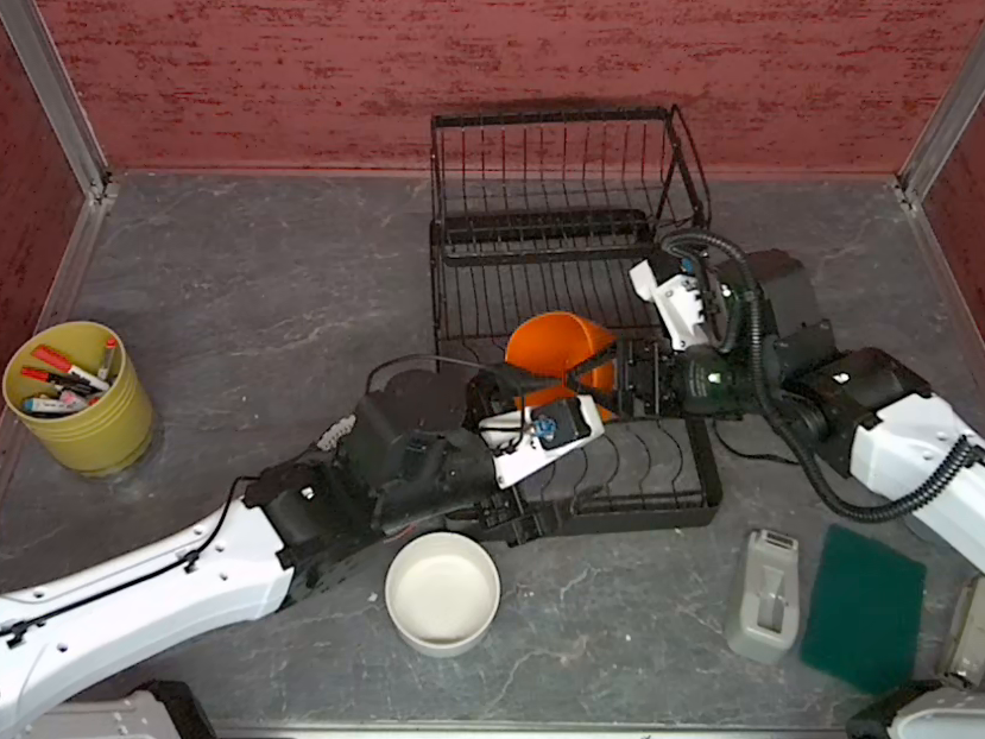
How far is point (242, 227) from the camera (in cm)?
118.0
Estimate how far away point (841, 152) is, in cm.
124.5
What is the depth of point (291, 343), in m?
1.06
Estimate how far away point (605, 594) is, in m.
0.86
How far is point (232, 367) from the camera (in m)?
1.04
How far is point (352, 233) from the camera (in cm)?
117.8
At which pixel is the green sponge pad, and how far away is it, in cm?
(864, 617), 85.2 cm
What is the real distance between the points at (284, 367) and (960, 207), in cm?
93.0
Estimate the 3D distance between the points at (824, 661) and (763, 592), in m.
0.08
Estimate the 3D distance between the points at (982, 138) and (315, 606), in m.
1.01
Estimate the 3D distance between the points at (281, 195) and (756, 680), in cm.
82.9
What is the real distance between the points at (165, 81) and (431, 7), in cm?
38.0
